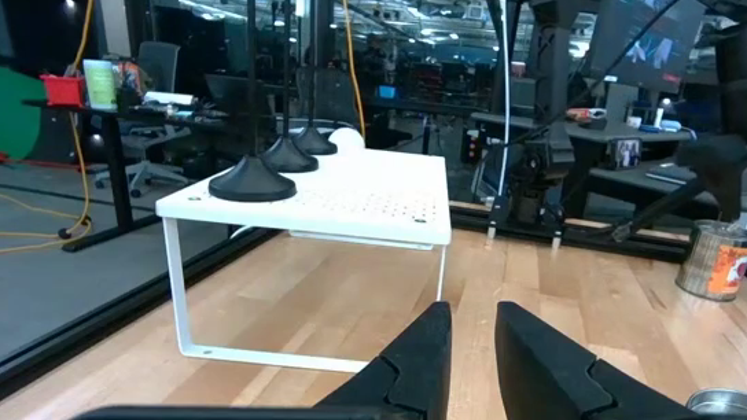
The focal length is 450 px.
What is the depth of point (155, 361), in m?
0.360
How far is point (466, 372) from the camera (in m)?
0.387
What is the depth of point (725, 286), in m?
0.581
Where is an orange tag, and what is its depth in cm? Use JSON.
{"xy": [732, 258], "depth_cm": 56.6}
